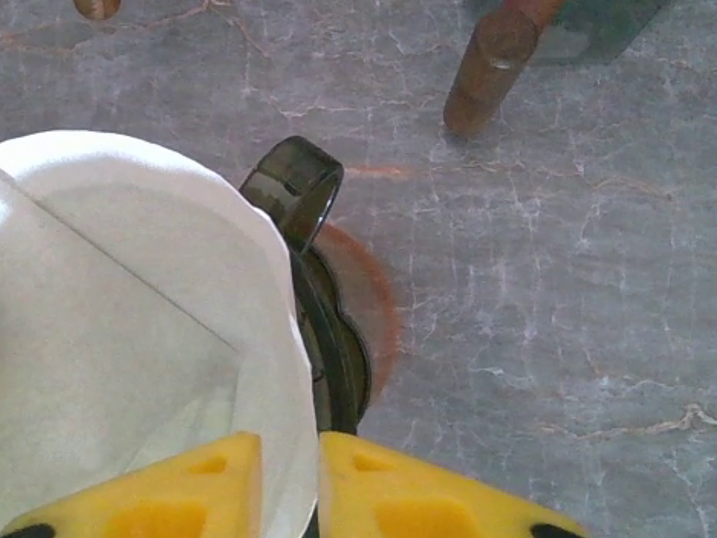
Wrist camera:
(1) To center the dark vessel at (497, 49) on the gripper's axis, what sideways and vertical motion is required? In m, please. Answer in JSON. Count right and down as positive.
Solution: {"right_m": 0.063, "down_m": -0.045}
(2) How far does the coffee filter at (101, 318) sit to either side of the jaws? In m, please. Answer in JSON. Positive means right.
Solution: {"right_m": -0.048}
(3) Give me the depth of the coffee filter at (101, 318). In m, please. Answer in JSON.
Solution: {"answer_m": 0.152}
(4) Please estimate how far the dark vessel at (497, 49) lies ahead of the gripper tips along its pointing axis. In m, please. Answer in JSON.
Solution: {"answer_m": 0.118}
